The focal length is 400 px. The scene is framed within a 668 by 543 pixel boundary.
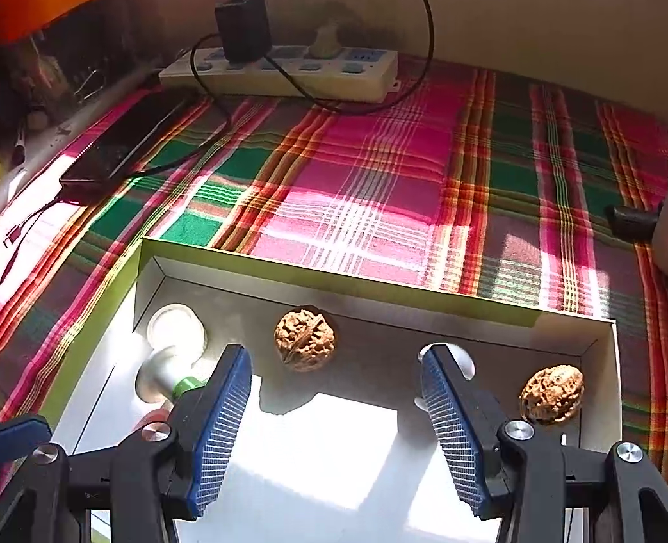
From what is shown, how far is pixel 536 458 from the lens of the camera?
6.7 centimetres

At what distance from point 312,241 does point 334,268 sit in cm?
2.4

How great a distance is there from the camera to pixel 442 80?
0.349m

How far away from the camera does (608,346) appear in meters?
0.140

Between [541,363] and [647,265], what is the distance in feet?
0.392

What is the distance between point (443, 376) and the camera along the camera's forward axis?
0.330 feet

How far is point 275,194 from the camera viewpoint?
258 millimetres

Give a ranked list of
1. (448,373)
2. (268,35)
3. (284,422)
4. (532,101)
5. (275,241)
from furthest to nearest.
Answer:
(268,35), (532,101), (275,241), (284,422), (448,373)

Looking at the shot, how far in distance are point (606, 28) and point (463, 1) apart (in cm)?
15.6

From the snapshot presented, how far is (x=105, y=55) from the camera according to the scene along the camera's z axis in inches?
16.42

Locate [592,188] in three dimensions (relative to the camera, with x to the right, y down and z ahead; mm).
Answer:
(195, -60, 245)

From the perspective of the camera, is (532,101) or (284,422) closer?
(284,422)

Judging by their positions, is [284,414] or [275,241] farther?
[275,241]

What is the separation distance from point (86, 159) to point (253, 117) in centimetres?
16.2

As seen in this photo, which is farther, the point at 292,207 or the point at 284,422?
the point at 292,207

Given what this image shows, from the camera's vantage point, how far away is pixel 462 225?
23.0 centimetres

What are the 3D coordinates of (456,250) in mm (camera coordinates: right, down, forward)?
(70, -12, 218)

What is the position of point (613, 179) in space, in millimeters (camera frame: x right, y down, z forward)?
(223, -71, 250)

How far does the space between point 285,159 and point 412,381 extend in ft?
0.608

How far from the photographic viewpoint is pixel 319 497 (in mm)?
145

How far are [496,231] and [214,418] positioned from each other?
0.644ft

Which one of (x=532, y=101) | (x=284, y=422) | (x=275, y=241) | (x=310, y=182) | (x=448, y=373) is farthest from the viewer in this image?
(x=532, y=101)

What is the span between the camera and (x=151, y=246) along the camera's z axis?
0.199 metres
